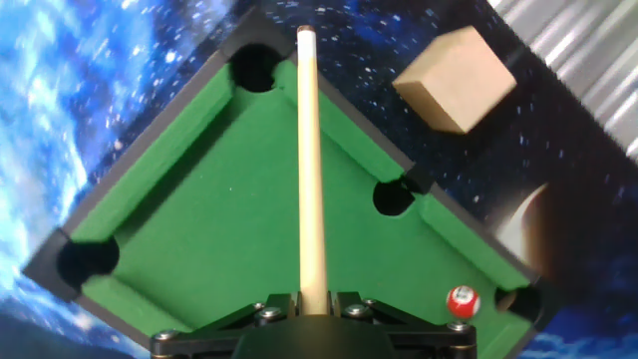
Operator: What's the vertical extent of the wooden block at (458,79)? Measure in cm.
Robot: Approximately 6.0 centimetres.
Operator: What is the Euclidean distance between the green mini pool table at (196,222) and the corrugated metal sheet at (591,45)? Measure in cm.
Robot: Approximately 39.3 centimetres.
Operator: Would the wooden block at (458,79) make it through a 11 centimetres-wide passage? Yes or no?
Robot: Yes.
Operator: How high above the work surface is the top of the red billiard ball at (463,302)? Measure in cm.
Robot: Approximately 6.9 centimetres.
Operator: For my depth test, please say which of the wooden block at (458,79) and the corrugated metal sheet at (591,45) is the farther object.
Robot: The corrugated metal sheet.
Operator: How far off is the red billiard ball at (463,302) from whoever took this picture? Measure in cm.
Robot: Approximately 36.2 centimetres.
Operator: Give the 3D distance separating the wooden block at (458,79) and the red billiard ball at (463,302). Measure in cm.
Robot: Approximately 17.6 centimetres.
